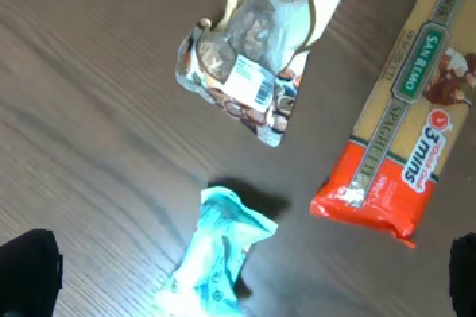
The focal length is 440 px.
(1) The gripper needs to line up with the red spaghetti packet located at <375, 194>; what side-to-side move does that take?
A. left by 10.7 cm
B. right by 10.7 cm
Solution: B
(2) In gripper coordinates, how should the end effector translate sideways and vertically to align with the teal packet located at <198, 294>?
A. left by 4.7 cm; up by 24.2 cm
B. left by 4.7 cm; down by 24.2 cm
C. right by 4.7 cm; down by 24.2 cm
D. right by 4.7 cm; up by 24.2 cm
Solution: B
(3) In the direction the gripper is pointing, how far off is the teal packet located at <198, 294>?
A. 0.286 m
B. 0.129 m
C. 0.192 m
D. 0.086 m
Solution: C
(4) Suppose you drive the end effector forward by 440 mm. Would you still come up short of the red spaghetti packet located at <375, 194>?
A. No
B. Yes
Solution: A
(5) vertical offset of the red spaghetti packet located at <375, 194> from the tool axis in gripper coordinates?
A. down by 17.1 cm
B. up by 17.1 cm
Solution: A
